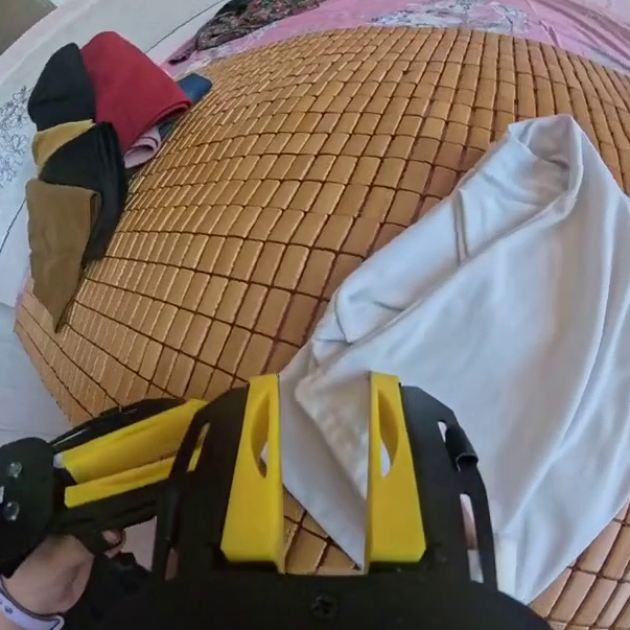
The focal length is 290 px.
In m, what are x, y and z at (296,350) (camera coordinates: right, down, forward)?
(-0.012, 0.023, 0.191)

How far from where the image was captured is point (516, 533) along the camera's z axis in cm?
10.5

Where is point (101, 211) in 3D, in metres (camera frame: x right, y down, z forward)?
(-0.284, -0.153, 0.333)

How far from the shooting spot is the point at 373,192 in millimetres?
220

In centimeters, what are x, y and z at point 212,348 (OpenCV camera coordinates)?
(-7.9, 2.4, 21.7)

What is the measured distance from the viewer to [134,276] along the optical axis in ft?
0.96

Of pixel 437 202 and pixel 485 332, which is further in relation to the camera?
pixel 437 202

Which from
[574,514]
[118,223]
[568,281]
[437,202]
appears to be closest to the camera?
[574,514]

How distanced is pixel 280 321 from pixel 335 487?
115mm

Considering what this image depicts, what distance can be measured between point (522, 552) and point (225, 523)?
0.16m

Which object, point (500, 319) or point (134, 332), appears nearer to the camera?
point (500, 319)

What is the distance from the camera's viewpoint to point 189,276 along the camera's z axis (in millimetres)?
255

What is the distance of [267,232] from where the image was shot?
0.24 metres

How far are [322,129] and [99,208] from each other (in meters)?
0.30

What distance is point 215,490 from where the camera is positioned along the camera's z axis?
6.3 centimetres

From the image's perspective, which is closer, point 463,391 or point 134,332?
point 463,391

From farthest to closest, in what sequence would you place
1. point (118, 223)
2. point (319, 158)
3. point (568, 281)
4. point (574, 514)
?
point (118, 223) → point (319, 158) → point (568, 281) → point (574, 514)

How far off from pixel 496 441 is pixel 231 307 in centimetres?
20.1

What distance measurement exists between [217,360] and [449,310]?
0.533 feet

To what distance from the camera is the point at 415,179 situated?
21.4 centimetres

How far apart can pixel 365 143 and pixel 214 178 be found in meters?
0.16

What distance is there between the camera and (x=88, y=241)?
339mm

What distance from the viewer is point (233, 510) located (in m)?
0.06
